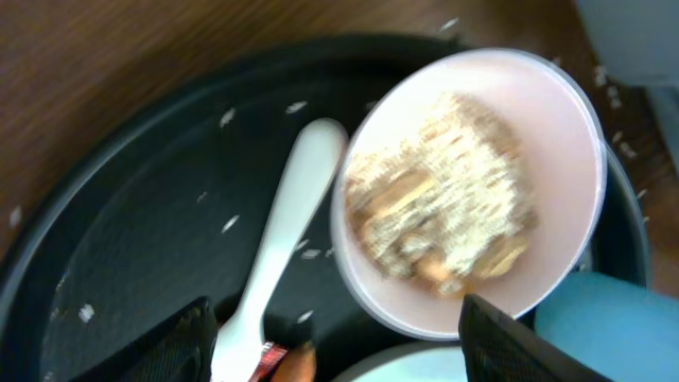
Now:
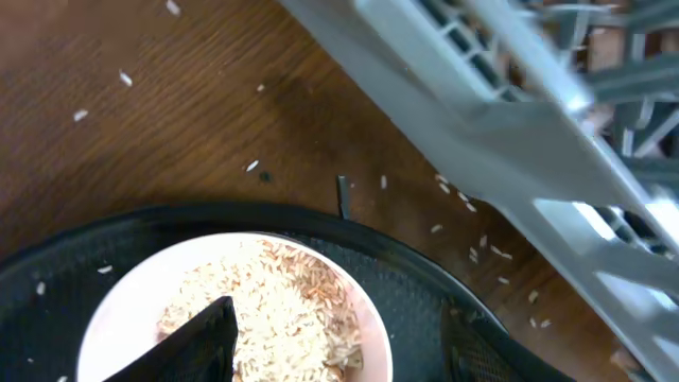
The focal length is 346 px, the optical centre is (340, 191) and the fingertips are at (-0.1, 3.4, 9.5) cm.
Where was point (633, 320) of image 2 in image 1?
out of view
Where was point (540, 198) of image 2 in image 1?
out of view
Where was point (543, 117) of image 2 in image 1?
out of view
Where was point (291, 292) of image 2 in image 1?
[486, 147]
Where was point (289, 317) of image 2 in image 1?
[484, 170]
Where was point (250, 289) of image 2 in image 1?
[451, 139]
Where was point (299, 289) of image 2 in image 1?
[494, 145]
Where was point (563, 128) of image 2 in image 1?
out of view
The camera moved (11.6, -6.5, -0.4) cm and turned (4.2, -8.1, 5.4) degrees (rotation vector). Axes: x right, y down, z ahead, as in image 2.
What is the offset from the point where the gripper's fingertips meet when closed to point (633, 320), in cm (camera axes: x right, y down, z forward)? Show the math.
Match in image 1: out of view, so can't triangulate
Estimated depth ≈ 14.3 cm
Right of the camera ≈ 12.3 cm
Down from the camera ≈ 5.4 cm
Offset = (right, down, depth) - fingertips = (12.3, 5.4, 14.3) - (-0.1, 3.4, 9.5) = (12.4, 2.0, 4.8) cm
Is that point where the fingertips would close? no
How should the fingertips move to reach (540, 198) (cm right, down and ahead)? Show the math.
Match in image 1: out of view, so can't triangulate
Estimated depth ≈ 12.0 cm
Right of the camera = (x - centre x) × depth / focal length = (540 - 340) × 12.0 / 346 = 6.9 cm
Down from the camera = (y - centre y) × depth / focal length = (198 - 191) × 12.0 / 346 = 0.2 cm
Offset = (right, down, depth) - fingertips = (6.9, 0.2, 12.0) - (-0.1, 3.4, 9.5) = (7.0, -3.2, 2.5) cm
Is that point where the fingertips would close? no
